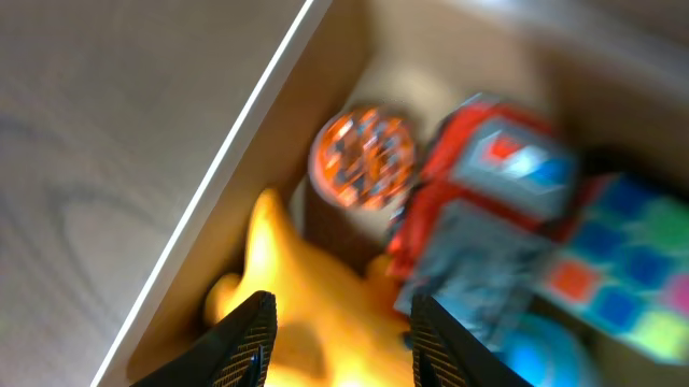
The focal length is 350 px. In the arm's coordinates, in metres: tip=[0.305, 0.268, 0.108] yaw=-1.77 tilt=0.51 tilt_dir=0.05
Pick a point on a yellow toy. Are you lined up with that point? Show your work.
Yellow toy: at (338, 349)
Where the gripper would land: (361, 277)
Error right in the image ~ -0.007 m
Error up in the image ~ -0.026 m
Image right, in the arm's axes = (cos(yaw), sin(yaw)) = (cos(-1.77), sin(-1.77)) = (-0.198, -0.980)
Image up, in the arm's axes = (-sin(yaw), cos(yaw)) = (0.980, -0.198)
Move = error right * image right + error up * image up = -0.007 * (-0.198, -0.980) + (-0.026) * (0.980, -0.198) = (-0.024, 0.012) m
Goal = tip + move = (0.305, 0.268) + (-0.024, 0.012) = (0.281, 0.280) m
Distance to move = sqrt((-0.024)**2 + 0.012**2) = 0.027 m
Lined up (within 0.02 m)? 0.027 >= 0.02, so no
